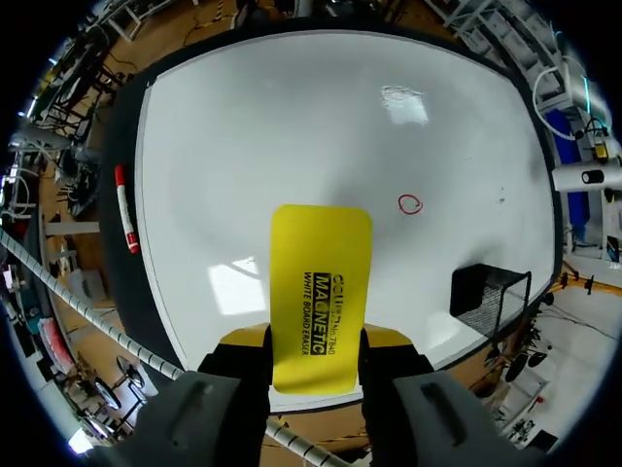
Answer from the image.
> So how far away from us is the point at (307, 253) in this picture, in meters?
Approximately 0.093 meters.
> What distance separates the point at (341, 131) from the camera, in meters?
Approximately 0.217 meters.
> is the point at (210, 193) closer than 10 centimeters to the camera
No.
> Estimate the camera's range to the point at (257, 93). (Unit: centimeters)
Approximately 20.8 centimeters.
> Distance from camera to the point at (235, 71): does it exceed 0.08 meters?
Yes.
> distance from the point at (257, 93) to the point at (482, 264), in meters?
Approximately 0.400 meters.
